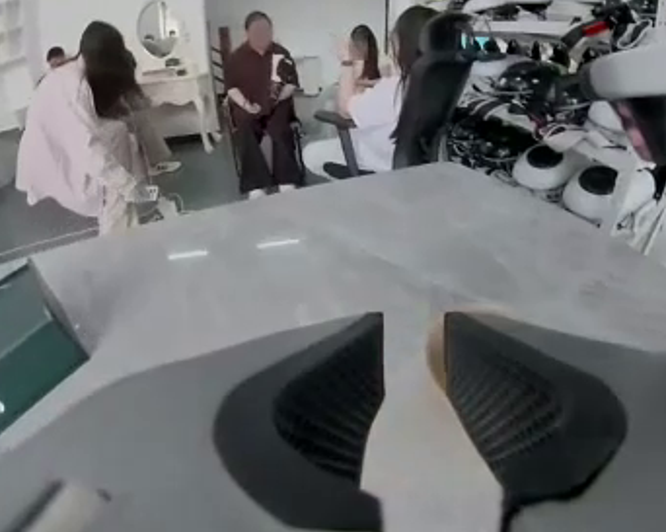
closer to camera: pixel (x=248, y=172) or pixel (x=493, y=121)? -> pixel (x=493, y=121)
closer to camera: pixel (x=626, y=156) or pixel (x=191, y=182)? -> pixel (x=626, y=156)
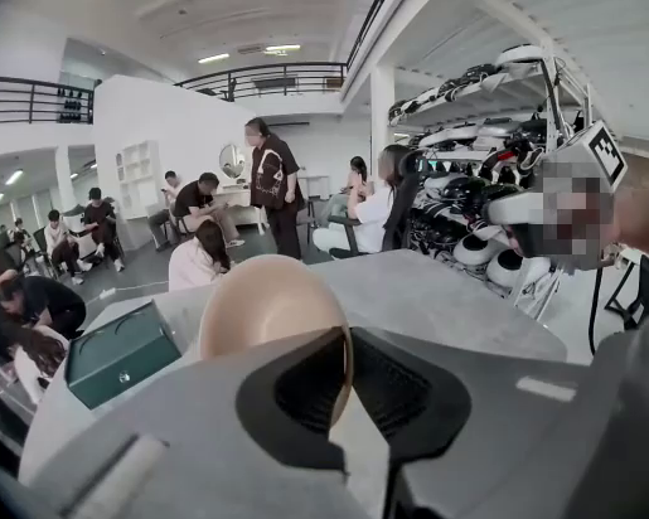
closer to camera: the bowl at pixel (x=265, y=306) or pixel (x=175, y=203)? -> bowl at pixel (x=265, y=306)
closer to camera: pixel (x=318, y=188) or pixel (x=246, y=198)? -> pixel (x=246, y=198)
